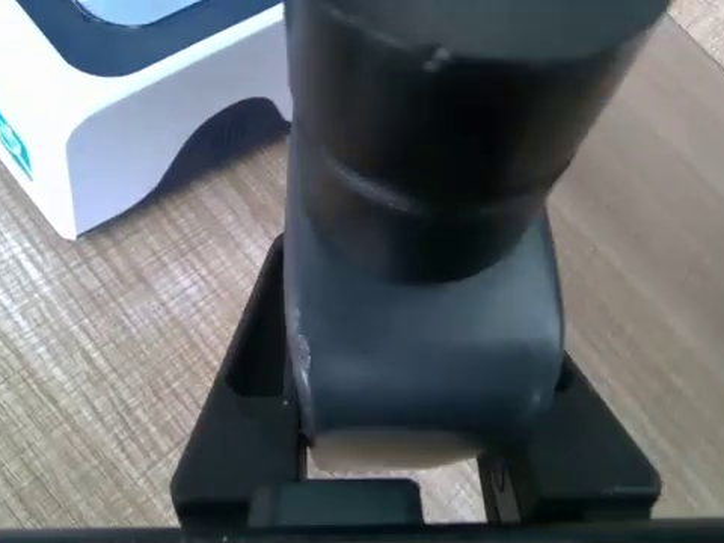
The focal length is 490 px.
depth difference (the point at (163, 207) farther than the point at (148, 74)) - 2 in
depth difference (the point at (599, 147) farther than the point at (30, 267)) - 5 in
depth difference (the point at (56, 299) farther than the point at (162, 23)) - 1 in
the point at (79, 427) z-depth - 5 in
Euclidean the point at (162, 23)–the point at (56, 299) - 3 in
